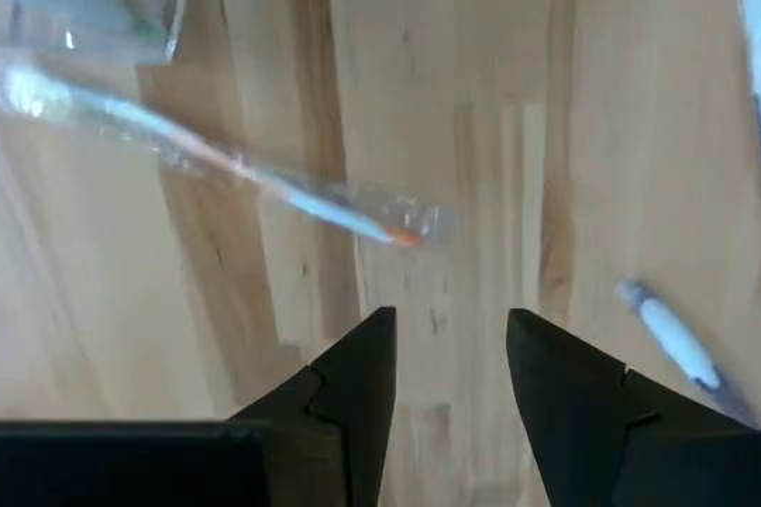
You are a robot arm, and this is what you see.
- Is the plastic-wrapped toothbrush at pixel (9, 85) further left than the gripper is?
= yes
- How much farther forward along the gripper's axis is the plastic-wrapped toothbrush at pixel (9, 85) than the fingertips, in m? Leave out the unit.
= 0.121
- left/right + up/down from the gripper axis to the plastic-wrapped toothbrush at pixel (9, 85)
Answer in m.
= left by 0.192, up by 0.059
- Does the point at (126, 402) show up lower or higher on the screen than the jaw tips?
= lower
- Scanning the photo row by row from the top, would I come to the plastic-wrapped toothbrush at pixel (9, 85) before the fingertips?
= yes
